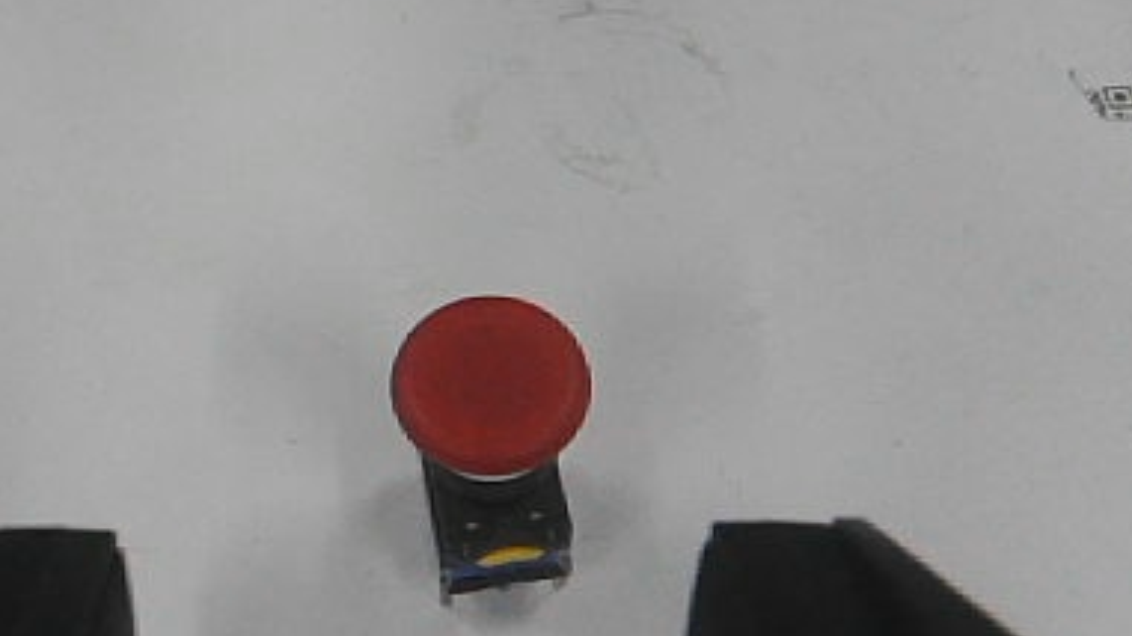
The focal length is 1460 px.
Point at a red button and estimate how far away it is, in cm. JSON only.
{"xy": [491, 387], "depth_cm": 28.1}
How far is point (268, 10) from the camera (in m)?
0.435
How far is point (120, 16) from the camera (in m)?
0.434
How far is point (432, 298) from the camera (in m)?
0.383
